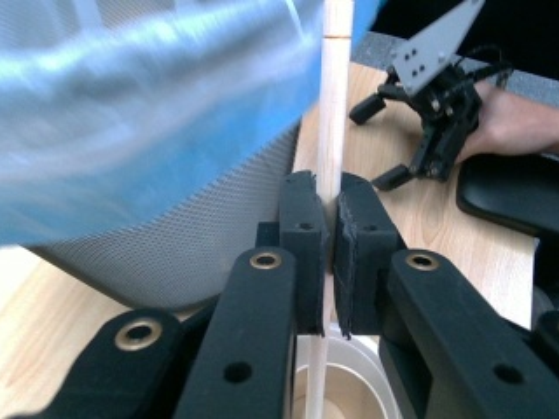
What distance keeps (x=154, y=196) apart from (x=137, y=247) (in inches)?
3.41

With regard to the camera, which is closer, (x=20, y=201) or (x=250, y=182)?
(x=20, y=201)

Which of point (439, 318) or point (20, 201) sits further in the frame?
point (20, 201)

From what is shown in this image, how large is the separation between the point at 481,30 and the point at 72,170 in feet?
4.703

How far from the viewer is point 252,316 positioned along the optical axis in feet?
0.202

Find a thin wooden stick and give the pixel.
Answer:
(334, 96)

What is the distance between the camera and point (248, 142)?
134 millimetres

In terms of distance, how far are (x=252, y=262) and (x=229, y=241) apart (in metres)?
0.168

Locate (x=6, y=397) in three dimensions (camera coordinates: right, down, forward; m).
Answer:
(-0.209, 0.144, 0.298)

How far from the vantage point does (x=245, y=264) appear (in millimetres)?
76

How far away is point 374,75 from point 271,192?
1.058ft

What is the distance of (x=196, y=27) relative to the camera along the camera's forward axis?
98mm

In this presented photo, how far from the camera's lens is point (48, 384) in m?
0.302

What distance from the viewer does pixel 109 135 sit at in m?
0.097

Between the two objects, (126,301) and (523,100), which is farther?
(523,100)

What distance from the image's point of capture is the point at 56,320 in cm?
32.8

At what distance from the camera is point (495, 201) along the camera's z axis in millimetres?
365

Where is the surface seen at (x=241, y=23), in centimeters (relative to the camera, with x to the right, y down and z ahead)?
(-1.0, -5.0, 10.3)
